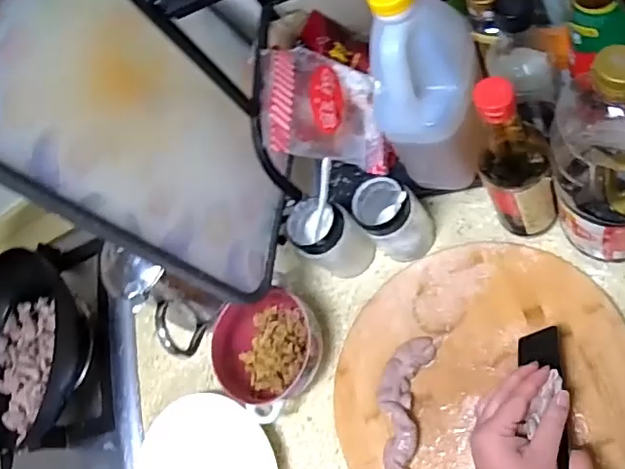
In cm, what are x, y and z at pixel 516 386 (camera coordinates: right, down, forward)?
(19.0, 14.2, 52.5)

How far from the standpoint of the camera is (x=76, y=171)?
0.493 meters

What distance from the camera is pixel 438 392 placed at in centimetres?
60.2

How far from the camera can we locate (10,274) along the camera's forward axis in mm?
876

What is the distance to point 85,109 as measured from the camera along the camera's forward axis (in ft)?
1.647

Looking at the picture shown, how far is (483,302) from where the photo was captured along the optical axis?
0.615 meters

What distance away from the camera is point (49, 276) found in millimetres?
807

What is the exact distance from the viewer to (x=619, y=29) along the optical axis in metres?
0.422

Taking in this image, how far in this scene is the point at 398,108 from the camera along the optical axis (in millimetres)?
531

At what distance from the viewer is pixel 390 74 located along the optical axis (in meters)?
0.499
